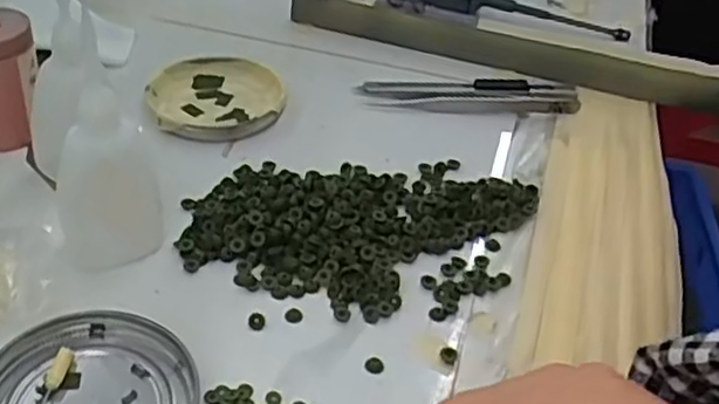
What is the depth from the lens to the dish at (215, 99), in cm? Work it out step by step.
Edge pixels: (145, 98), (286, 98)
True size across the view ~ 8.3 cm
Apparent size = 286 - 145 = 141 px
Focal length ~ 780 px
Distance from the camera = focal length * true size / apparent size = 780 * 8.3 / 141 = 45.9 cm
